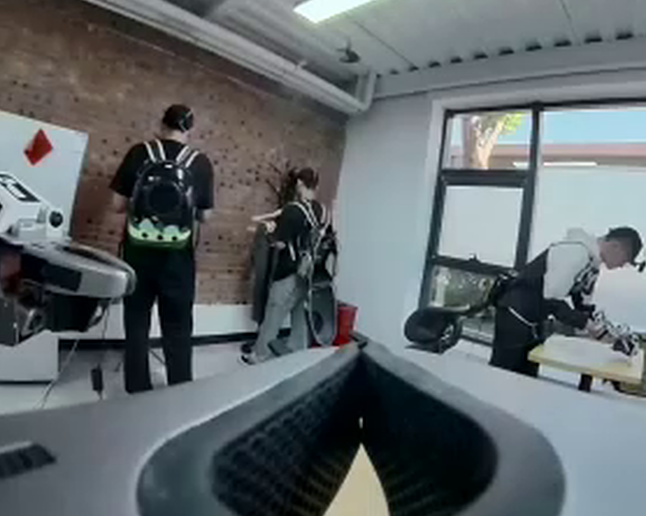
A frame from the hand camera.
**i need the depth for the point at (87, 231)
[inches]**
96.0

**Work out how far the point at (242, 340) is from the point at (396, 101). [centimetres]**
294.3

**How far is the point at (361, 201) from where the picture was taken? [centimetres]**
376.2

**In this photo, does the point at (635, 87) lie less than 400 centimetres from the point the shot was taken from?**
Yes

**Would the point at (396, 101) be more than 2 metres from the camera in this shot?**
Yes

